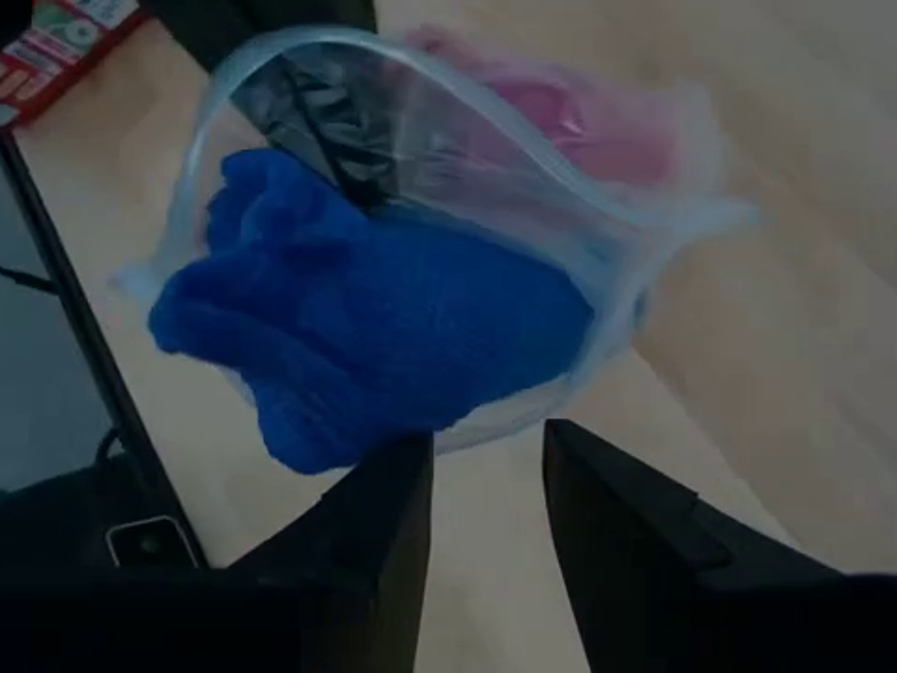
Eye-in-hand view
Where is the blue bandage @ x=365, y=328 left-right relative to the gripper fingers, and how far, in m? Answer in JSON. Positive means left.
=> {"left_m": 0.021}
